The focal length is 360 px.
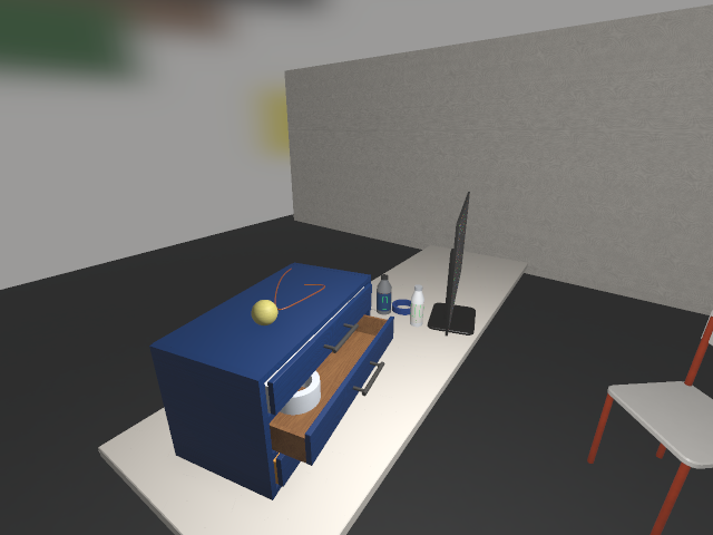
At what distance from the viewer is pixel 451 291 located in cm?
107.3

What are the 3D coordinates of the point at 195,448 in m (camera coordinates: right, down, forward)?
(-0.348, 0.392, 0.779)

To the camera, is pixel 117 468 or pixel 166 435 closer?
pixel 117 468

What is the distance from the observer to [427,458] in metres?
1.871

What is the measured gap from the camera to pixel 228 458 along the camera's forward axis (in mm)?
738

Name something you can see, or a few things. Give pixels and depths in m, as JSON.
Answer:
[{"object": "bottle", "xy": [383, 295], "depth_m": 1.420}, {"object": "monitor", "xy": [460, 312], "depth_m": 1.446}, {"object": "ball", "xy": [264, 312], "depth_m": 0.765}]

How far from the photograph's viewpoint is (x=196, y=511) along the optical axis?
704mm

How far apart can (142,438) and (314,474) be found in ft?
1.438

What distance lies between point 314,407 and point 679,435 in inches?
61.04

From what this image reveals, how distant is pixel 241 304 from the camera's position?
89.0 centimetres

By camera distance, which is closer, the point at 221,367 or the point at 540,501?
the point at 221,367

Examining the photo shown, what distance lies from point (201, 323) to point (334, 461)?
431 millimetres

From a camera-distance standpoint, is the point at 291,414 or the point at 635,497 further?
the point at 635,497

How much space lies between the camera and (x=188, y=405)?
73.3 cm

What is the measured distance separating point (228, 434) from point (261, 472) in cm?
9.8

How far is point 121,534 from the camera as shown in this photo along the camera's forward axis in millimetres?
1522

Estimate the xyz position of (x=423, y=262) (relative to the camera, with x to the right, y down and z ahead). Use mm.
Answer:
(378, -28, 2021)

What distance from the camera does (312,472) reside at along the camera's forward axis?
784 millimetres
